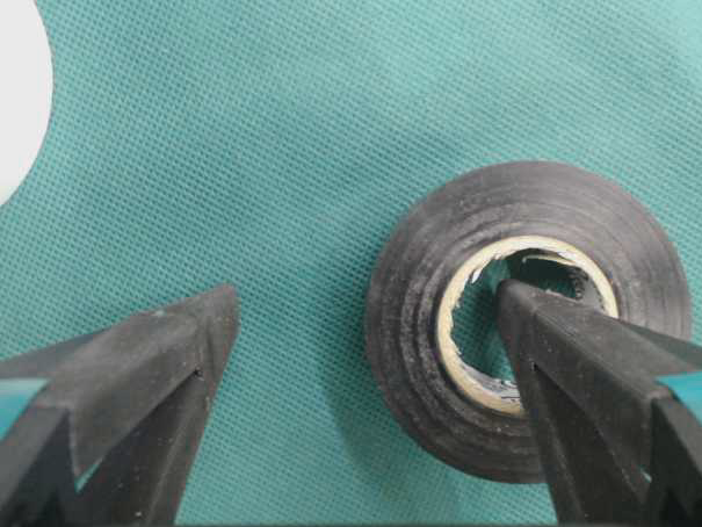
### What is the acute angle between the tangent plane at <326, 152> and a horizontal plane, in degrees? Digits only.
0

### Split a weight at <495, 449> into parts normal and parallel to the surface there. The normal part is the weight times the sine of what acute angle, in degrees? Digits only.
86

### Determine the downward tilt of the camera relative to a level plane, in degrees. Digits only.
86

